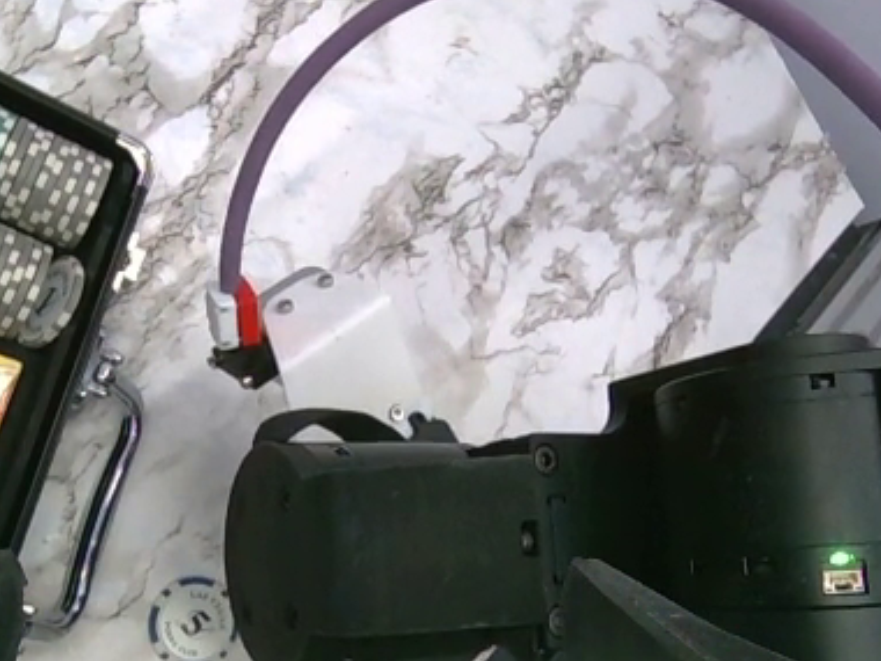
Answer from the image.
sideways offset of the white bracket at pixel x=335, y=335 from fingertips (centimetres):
right 0.9
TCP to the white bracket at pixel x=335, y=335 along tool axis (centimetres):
15.0
